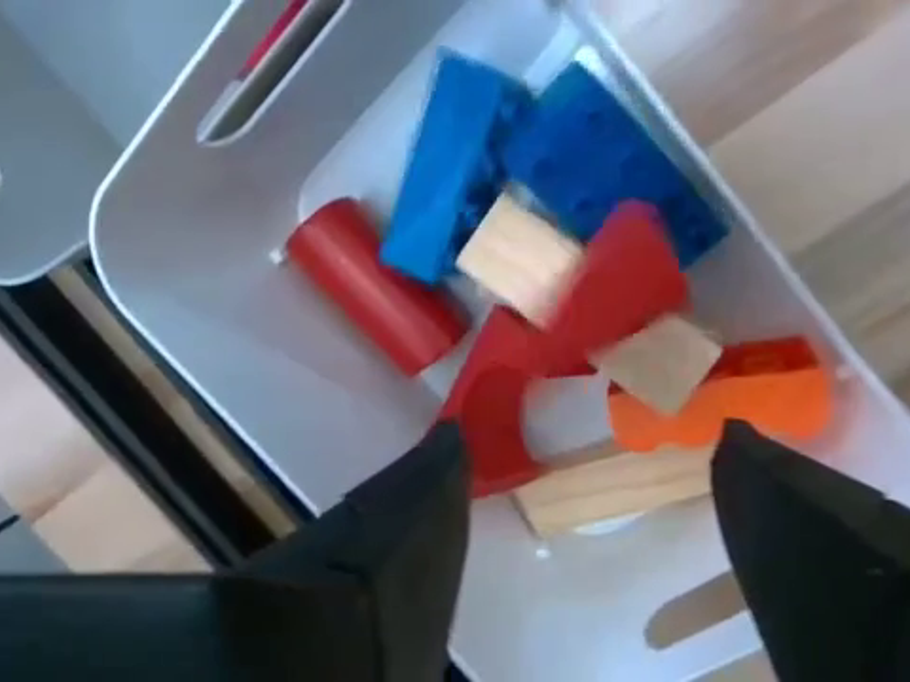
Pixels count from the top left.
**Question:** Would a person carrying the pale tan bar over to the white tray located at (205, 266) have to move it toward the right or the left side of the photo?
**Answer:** left

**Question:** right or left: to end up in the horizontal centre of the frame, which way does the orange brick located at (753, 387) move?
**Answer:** left

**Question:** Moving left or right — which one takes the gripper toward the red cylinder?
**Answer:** left

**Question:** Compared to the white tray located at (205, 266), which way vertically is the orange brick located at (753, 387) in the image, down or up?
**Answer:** down

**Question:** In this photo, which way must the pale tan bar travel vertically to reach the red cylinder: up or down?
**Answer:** up

